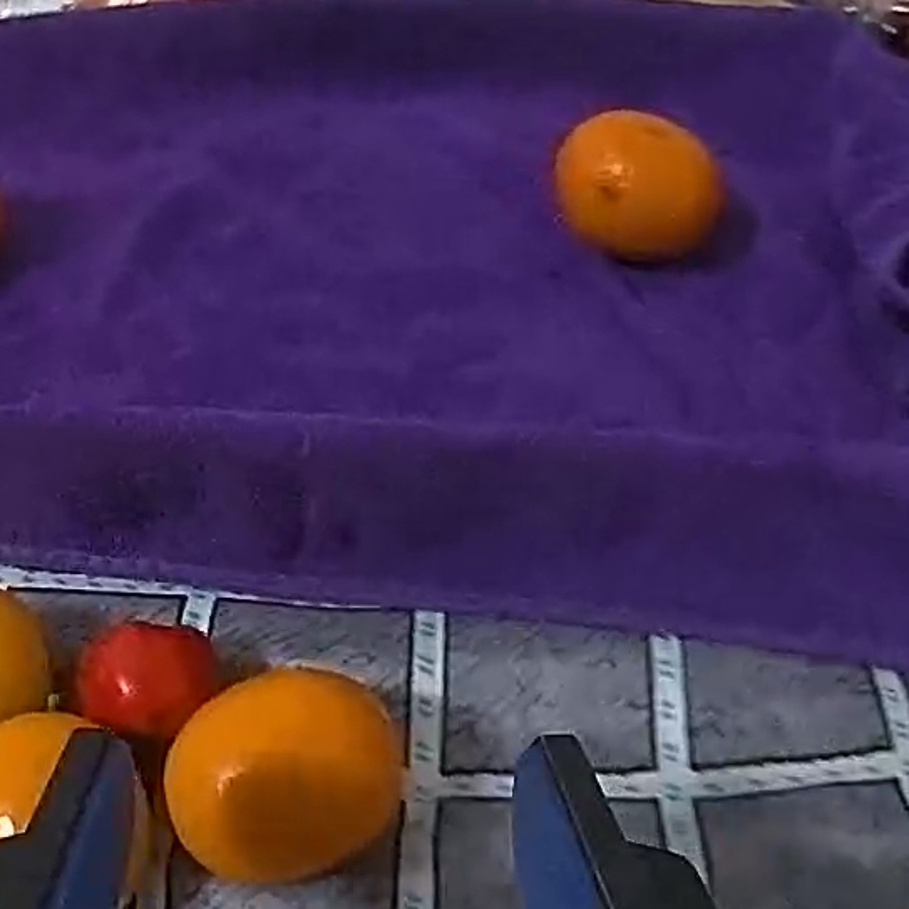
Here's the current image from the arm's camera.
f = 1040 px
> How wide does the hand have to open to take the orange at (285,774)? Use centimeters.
around 3.5 centimeters
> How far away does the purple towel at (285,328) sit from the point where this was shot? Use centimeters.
around 24.2 centimeters
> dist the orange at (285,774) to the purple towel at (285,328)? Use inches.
around 4.9 inches
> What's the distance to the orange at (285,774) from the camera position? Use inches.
around 5.7 inches
